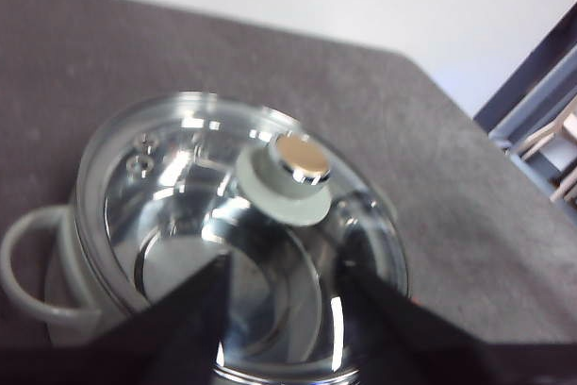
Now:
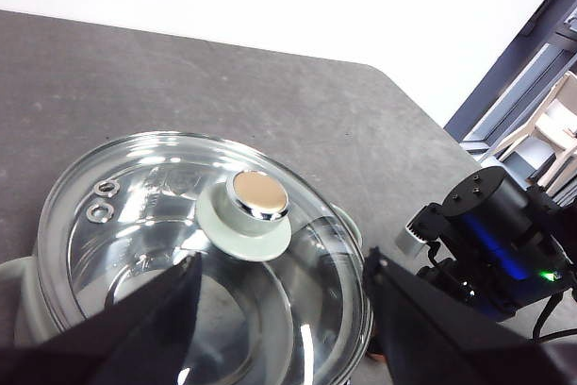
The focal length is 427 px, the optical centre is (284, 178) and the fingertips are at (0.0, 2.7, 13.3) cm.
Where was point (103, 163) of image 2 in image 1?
[141, 121]
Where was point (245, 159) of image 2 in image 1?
[282, 128]
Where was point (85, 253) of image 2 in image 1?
[121, 208]
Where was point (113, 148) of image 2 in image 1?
[151, 106]
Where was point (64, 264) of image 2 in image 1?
[102, 216]
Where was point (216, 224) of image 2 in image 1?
[256, 186]
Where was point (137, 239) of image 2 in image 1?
[168, 203]
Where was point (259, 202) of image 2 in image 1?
[302, 164]
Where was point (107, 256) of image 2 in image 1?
[141, 216]
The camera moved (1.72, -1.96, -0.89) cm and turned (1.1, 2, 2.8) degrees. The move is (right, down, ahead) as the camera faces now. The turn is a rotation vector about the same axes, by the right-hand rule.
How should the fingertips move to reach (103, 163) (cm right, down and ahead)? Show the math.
Same point in image 1: (141, 121)
Lens distortion: small
Corrected for the turn = (141, 121) rotated by (-1.1, -2, -2.8) degrees = (122, 136)
Disparity in y = 136 - 163 = -27 px
Pixels from centre = 136 - 178 = -42 px
Depth = (focal length × move down - pixels from centre × move ahead) / disparity = (427 × (-1.96) - (-42) × (-0.89)) / (-27) = (-836.92 - 37.38) / (-27) = -874.3 / (-27) = 32.4 cm
Right of the camera = (x - centre x) × depth / focal length = (103 - 284) × 32.4 / 427 = -13.7 cm
Down from the camera = (y - centre y) × depth / focal length = (163 - 178) × 32.4 / 427 = -1.1 cm
Offset = (right, down, depth) - fingertips = (-13.7, -1.1, 32.4) - (0.0, 2.7, 13.3) = (-13.7, -3.8, 19.1) cm
Between the fingers? no
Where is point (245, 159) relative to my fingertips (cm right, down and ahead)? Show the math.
Same point in image 1: (282, 128)
Lens distortion: small
Corrected for the turn = (282, 128) rotated by (-1.1, -2, -2.8) degrees = (265, 137)
Disparity in y = 137 - 159 = -22 px
Pixels from centre = 137 - 178 = -41 px
Depth = (focal length × move down - pixels from centre × move ahead) / disparity = (427 × (-1.96) - (-41) × (-0.89)) / (-22) = (-836.92 - 36.49) / (-22) = -873.41 / (-22) = 39.7 cm
Right of the camera = (x - centre x) × depth / focal length = (245 - 284) × 39.7 / 427 = -3.6 cm
Down from the camera = (y - centre y) × depth / focal length = (159 - 178) × 39.7 / 427 = -1.8 cm
Offset = (right, down, depth) - fingertips = (-3.6, -1.8, 39.7) - (0.0, 2.7, 13.3) = (-3.6, -4.5, 26.4) cm
Between the fingers? no
